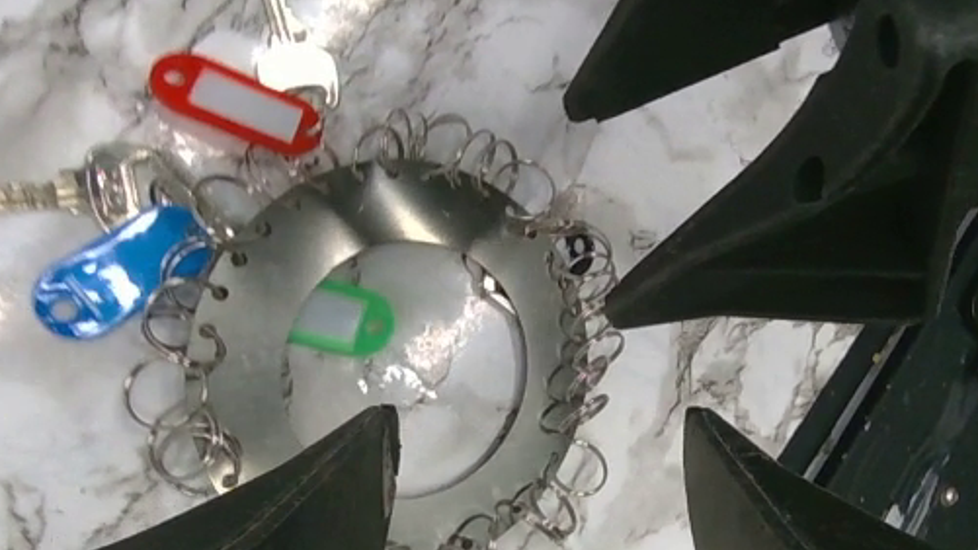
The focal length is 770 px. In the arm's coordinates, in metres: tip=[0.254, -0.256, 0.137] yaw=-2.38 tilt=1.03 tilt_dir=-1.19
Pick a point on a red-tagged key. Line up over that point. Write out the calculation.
Red-tagged key: pixel (190, 84)
Where the gripper would land: (362, 401)
Gap right in the picture ≈ -0.055 m
Gap up in the picture ≈ 0.093 m
Picture right, in the arm's axes = (cos(yaw), sin(yaw)) = (cos(-2.38), sin(-2.38)) = (-0.724, -0.690)
Picture up, in the arm's axes = (-sin(yaw), cos(yaw)) = (0.690, -0.724)
Move = gap right · picture right + gap up · picture up = -0.055 · (-0.724, -0.690) + 0.093 · (0.690, -0.724) = (0.104, -0.029) m
Goal = tip + move = (0.254, -0.256) + (0.104, -0.029) = (0.358, -0.285) m
Length of the move = √(0.104² + (-0.029)²) = 0.108 m
Lined up before moving (within 0.02 m)? 0.108 ≥ 0.02, so no
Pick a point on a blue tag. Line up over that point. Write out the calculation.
Blue tag: pixel (100, 285)
Where the gripper would land: (362, 401)
Gap right in the picture ≈ -0.075 m
Gap up in the picture ≈ 0.034 m
Picture right, in the arm's axes = (cos(yaw), sin(yaw)) = (cos(-2.38), sin(-2.38)) = (-0.724, -0.690)
Picture up, in the arm's axes = (-sin(yaw), cos(yaw)) = (0.690, -0.724)
Move = gap right · picture right + gap up · picture up = -0.075 · (-0.724, -0.690) + 0.034 · (0.690, -0.724) = (0.078, 0.027) m
Goal = tip + move = (0.254, -0.256) + (0.078, 0.027) = (0.332, -0.229) m
Length of the move = √(0.078² + 0.027²) = 0.083 m
Lined up before moving (within 0.02 m)? 0.083 ≥ 0.02, so no
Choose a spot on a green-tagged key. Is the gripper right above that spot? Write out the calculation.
Green-tagged key: pixel (346, 320)
Where the gripper would land: (362, 401)
Gap right in the picture ≈ -0.006 m
Gap up in the picture ≈ 0.027 m
Picture right, in the arm's axes = (cos(yaw), sin(yaw)) = (cos(-2.38), sin(-2.38)) = (-0.724, -0.690)
Picture up, in the arm's axes = (-sin(yaw), cos(yaw)) = (0.690, -0.724)
Move = gap right · picture right + gap up · picture up = -0.006 · (-0.724, -0.690) + 0.027 · (0.690, -0.724) = (0.023, -0.015) m
Goal = tip + move = (0.254, -0.256) + (0.023, -0.015) = (0.277, -0.271) m
Length of the move = √(0.023² + (-0.015)²) = 0.027 m
Lined up (within 0.02 m)? 0.027 ≥ 0.02, so no
